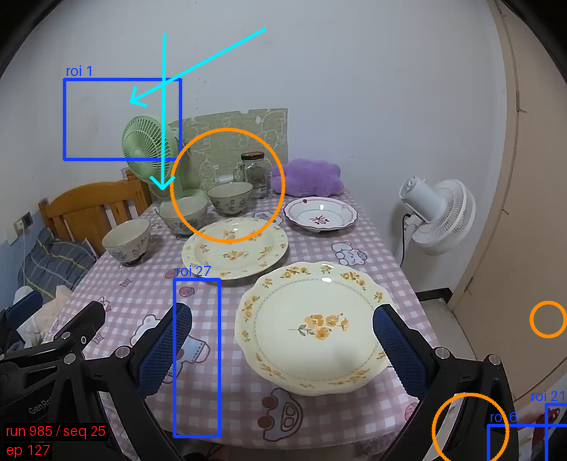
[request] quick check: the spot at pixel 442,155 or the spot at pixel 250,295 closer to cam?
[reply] The spot at pixel 250,295.
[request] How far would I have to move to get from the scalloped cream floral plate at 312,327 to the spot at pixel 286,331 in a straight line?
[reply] 3 centimetres.
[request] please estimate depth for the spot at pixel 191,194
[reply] 69 centimetres.
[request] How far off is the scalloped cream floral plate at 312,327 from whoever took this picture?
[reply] 28 centimetres.
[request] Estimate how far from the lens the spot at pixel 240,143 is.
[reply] 67 centimetres.
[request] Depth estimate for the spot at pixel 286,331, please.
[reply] 28 centimetres.
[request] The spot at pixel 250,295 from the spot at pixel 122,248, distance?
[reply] 28 centimetres.
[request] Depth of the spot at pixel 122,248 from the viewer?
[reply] 35 centimetres.
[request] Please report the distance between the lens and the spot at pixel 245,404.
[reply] 19 centimetres.
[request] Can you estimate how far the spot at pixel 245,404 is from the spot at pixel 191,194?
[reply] 66 centimetres.
